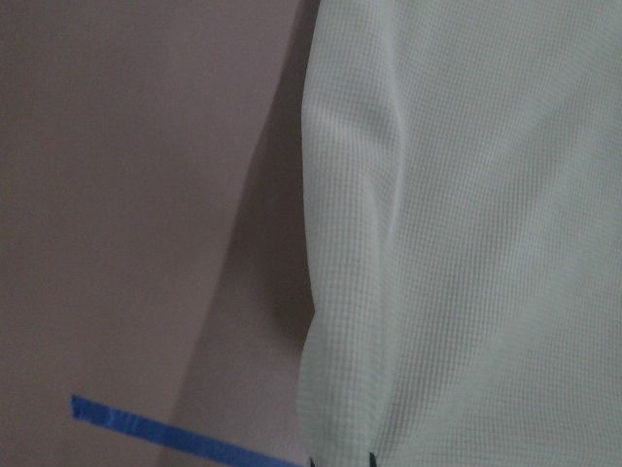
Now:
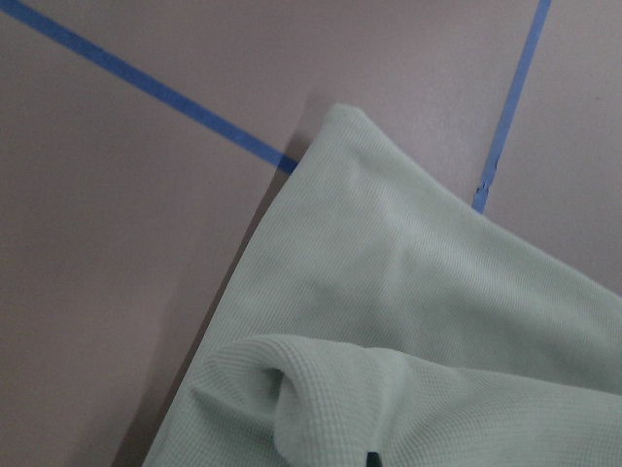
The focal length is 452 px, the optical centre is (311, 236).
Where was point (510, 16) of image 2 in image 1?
out of view
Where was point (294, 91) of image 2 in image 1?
out of view
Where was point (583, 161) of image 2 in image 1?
out of view
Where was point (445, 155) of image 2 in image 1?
out of view
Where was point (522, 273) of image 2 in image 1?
out of view
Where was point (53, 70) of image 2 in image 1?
out of view
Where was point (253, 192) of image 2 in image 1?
out of view
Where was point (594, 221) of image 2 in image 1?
out of view
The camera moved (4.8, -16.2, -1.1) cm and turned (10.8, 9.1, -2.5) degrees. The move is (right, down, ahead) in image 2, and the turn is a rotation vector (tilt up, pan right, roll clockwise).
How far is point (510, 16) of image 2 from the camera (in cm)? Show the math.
Match in image 1: out of view, so can't triangulate
Estimated depth ≈ 35.5 cm
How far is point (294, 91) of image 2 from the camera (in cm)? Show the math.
Match in image 1: out of view, so can't triangulate
Estimated depth ≈ 28.5 cm
